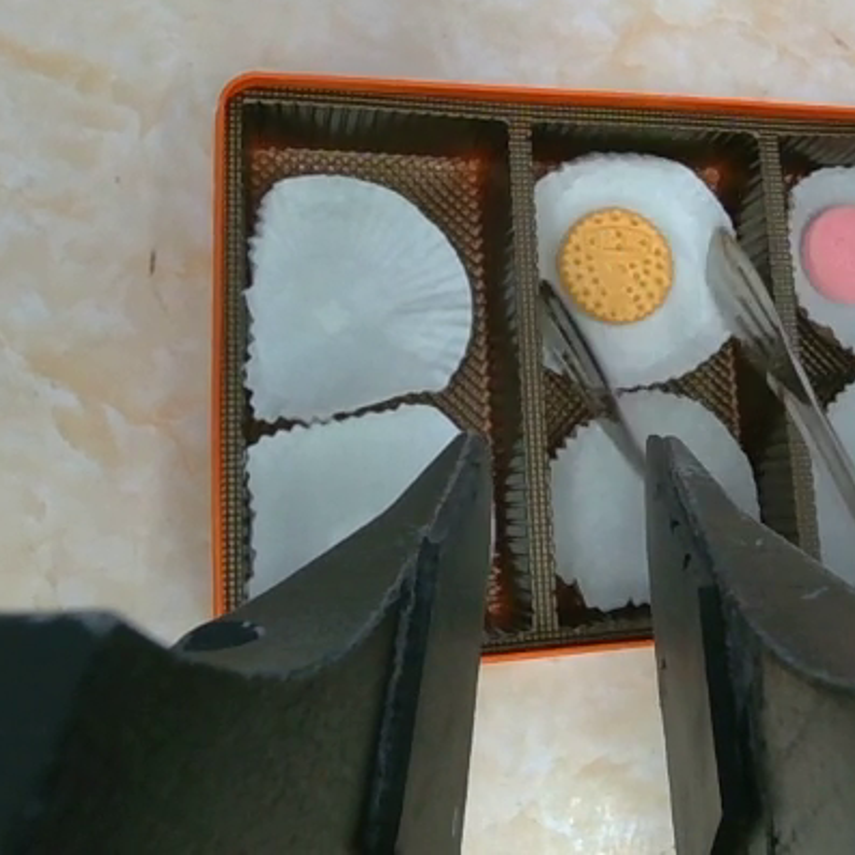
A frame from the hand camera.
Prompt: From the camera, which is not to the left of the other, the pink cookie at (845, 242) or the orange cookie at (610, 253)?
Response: The pink cookie

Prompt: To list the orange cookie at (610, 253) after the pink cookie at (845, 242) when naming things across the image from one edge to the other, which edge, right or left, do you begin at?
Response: Right

